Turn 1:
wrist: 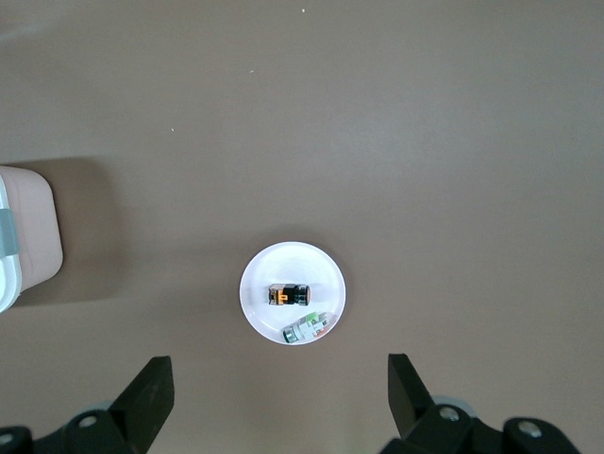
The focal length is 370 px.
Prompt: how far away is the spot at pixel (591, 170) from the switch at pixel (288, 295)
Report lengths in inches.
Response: 21.6 in

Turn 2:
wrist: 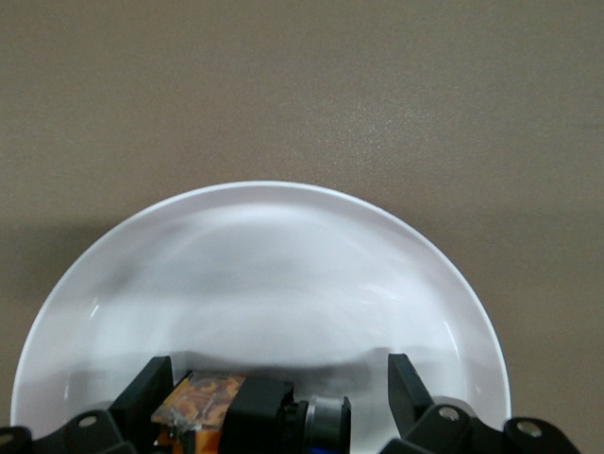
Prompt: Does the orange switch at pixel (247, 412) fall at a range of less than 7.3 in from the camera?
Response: yes

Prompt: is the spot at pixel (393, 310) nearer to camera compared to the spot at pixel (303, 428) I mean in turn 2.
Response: no

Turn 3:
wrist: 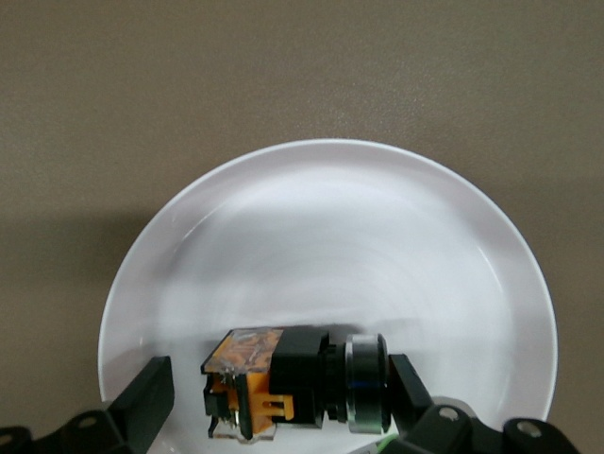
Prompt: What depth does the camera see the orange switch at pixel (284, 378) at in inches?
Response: 5.0 in

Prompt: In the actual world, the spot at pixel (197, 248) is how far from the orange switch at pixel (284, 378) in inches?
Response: 2.5 in

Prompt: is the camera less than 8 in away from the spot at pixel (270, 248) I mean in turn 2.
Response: yes

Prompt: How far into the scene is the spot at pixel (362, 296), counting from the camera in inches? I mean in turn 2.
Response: 5.8 in

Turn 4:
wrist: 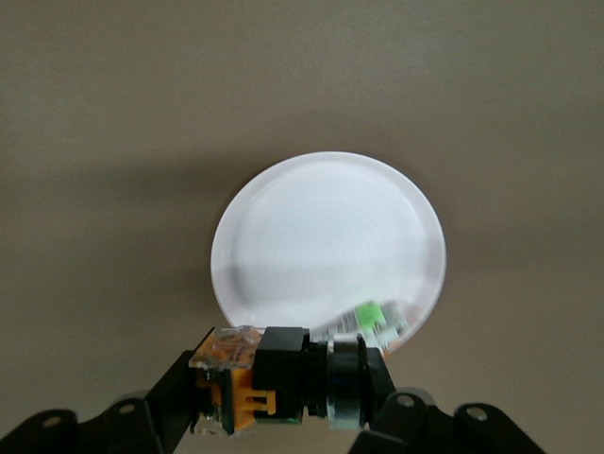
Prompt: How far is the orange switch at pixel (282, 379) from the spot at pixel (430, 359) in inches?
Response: 9.7 in

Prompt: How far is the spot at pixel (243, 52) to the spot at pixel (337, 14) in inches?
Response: 2.7 in

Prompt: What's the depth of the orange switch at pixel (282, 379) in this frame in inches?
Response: 5.1 in

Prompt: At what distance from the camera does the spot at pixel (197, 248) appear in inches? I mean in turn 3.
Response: 6.0 in

